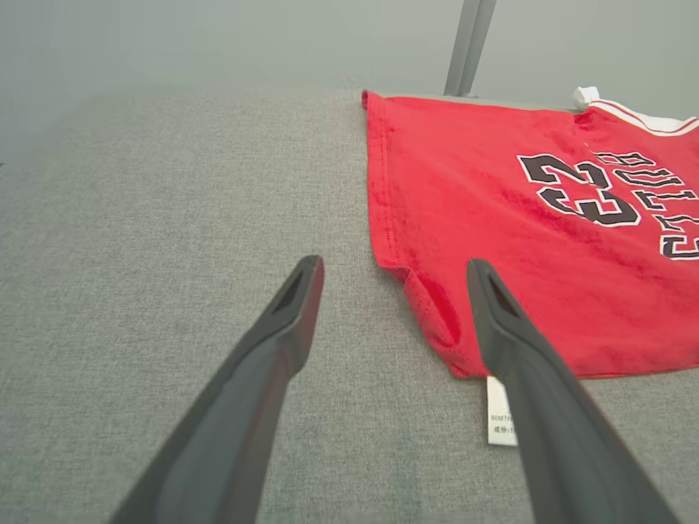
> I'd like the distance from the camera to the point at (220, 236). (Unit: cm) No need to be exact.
24 cm
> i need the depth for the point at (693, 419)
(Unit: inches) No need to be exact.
7 in
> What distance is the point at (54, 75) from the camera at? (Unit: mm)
624 mm
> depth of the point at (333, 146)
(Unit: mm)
307 mm
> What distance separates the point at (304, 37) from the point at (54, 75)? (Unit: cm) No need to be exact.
44 cm
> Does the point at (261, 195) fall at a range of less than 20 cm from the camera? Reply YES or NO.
NO
